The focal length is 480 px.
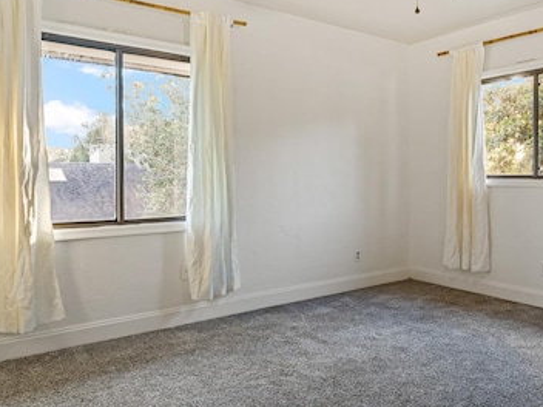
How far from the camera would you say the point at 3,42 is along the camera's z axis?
3202 millimetres

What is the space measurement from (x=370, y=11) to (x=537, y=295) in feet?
10.0

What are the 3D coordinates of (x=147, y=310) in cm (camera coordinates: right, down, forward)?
(-95, 83, 392)

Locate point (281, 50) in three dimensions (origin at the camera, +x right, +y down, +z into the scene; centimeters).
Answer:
(11, -146, 449)

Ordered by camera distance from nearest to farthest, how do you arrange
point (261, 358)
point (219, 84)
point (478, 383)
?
1. point (478, 383)
2. point (261, 358)
3. point (219, 84)

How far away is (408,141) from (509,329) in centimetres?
249

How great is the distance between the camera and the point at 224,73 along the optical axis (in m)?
4.01

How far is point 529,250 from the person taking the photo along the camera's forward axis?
4.27m

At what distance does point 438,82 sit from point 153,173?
10.4ft

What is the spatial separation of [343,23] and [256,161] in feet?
5.62

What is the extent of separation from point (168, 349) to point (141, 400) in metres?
0.77

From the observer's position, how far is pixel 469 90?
454 cm

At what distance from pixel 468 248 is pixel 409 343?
1.68 m

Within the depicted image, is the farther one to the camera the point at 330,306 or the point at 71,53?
the point at 330,306

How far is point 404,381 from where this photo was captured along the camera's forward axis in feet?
9.14

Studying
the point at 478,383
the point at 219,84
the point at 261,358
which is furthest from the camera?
the point at 219,84

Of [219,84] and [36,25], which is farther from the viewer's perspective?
[219,84]

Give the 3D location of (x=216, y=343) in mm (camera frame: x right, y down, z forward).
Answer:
(-378, 1005, 3587)

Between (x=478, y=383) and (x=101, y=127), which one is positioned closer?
(x=478, y=383)

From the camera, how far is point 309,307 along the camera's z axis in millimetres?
4439

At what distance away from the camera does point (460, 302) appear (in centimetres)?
439

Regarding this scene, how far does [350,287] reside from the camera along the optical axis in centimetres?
503

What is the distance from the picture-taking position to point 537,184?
13.7ft
